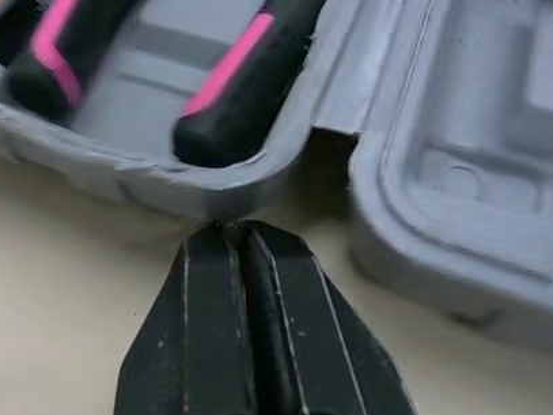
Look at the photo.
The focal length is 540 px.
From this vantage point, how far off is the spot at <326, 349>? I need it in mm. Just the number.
66
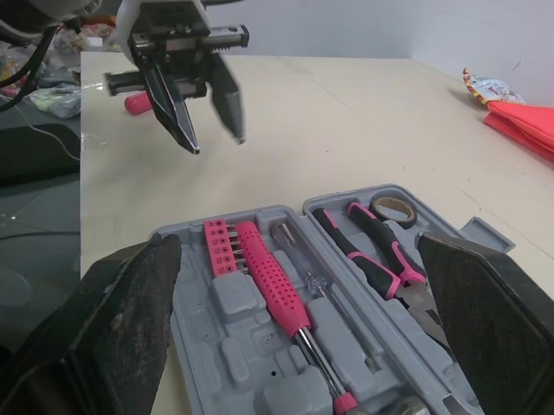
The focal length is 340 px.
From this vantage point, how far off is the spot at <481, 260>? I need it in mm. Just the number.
71
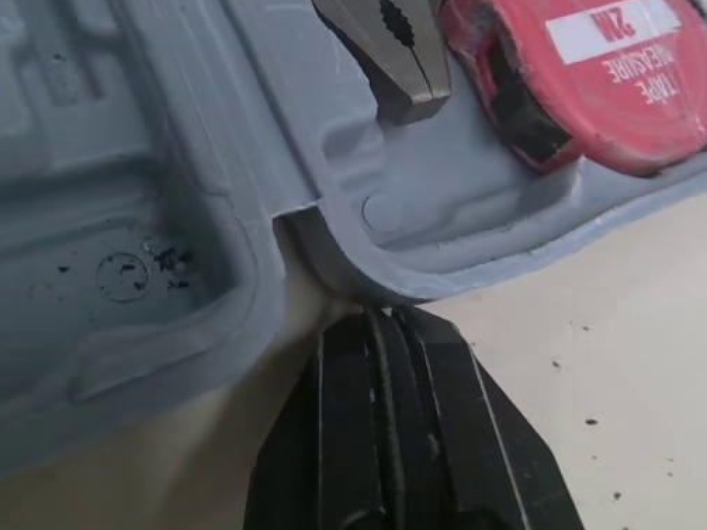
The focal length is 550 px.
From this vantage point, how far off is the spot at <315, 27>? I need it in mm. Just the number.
96
